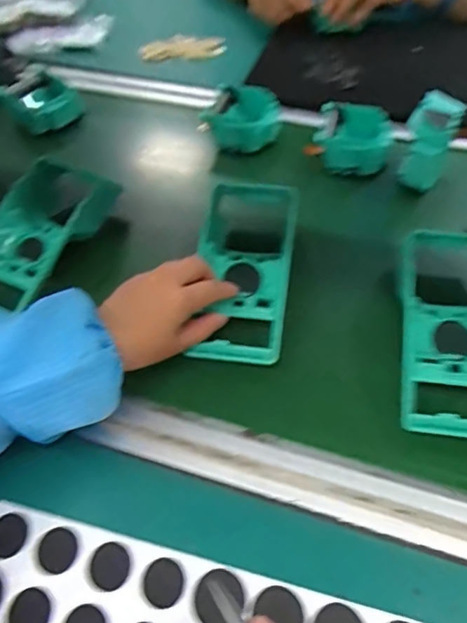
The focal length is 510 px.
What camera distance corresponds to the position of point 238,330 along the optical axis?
17.69 inches

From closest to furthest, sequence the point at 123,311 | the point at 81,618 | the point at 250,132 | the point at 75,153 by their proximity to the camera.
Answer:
1. the point at 81,618
2. the point at 123,311
3. the point at 250,132
4. the point at 75,153

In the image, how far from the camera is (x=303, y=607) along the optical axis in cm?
30.9

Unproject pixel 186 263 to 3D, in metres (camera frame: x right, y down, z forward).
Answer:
(-0.038, -0.039, 0.410)

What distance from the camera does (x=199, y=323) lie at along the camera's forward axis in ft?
1.377

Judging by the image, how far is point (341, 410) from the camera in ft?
1.468

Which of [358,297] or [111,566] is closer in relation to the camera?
[111,566]

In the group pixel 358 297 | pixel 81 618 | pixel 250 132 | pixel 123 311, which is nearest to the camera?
pixel 81 618

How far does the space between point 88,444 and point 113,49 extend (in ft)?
2.044

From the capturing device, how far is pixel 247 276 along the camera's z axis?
461mm

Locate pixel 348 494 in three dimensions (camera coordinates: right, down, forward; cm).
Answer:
(8.1, 12.9, 35.1)

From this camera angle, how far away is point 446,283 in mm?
457

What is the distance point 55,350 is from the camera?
33.0 centimetres

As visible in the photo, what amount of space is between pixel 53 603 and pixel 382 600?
20.8cm

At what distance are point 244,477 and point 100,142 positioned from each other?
1.662 ft

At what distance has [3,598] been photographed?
1.045 feet

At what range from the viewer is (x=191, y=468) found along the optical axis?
0.371 meters

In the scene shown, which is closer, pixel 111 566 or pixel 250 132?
pixel 111 566

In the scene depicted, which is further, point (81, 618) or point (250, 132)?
point (250, 132)

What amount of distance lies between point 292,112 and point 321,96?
0.047 meters

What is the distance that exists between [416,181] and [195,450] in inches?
14.36

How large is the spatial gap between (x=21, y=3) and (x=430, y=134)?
0.644m

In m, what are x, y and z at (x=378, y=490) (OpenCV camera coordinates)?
(0.104, 0.128, 0.357)
